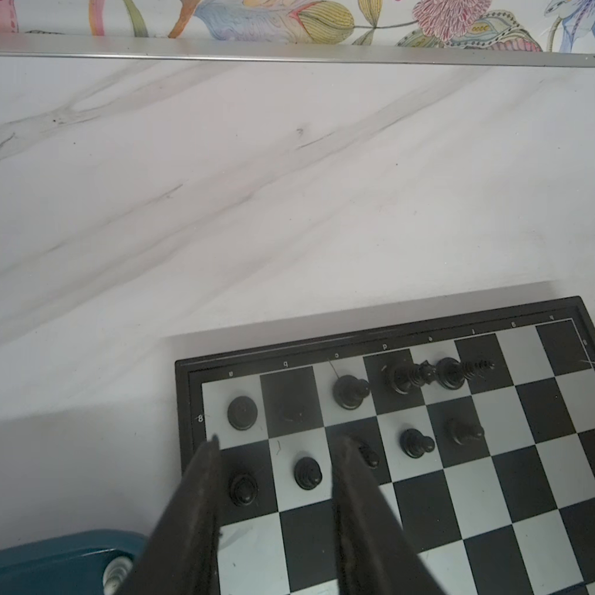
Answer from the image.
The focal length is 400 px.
Would a small pan to the left move the board at (536, 510) closer to the edge of the picture?
Yes.

To reach the board at (536, 510) from the image centre, should the gripper move away from or towards the image's right edge?
Towards.

